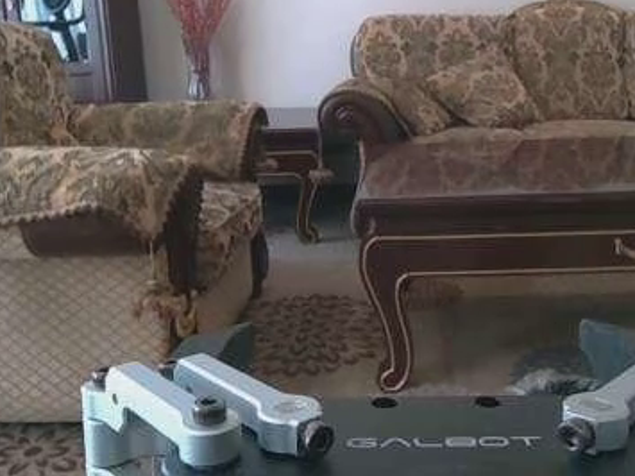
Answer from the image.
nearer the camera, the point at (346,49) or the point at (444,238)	point at (444,238)
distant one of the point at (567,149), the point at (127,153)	point at (567,149)
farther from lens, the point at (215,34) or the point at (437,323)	point at (215,34)
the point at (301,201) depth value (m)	2.95
